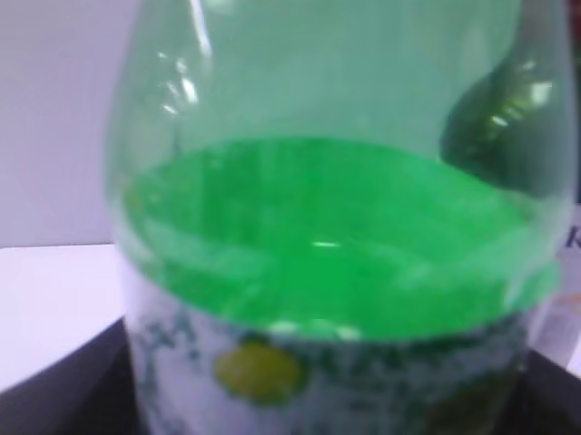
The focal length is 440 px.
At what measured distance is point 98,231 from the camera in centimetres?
33.6

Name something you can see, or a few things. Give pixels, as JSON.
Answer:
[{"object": "label", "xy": [327, 399]}]

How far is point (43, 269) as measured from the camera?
0.26m

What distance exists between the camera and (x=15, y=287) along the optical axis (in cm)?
24.8

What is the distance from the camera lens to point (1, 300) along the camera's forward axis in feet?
0.78

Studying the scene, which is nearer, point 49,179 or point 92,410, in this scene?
point 92,410

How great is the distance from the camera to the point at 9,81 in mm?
278

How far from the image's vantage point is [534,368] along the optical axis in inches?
3.23

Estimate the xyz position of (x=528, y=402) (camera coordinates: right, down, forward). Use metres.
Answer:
(0.039, 0.033, 0.074)

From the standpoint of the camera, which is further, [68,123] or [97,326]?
[68,123]

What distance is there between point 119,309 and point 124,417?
0.17 meters

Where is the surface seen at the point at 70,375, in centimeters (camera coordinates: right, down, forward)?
(-3.8, 2.9, 7.6)

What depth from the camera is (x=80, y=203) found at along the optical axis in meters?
0.33

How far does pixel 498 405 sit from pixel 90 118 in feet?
0.96

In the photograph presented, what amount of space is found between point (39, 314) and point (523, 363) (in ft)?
0.76

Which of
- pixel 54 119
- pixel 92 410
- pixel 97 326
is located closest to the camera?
pixel 92 410

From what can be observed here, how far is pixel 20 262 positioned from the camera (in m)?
0.27
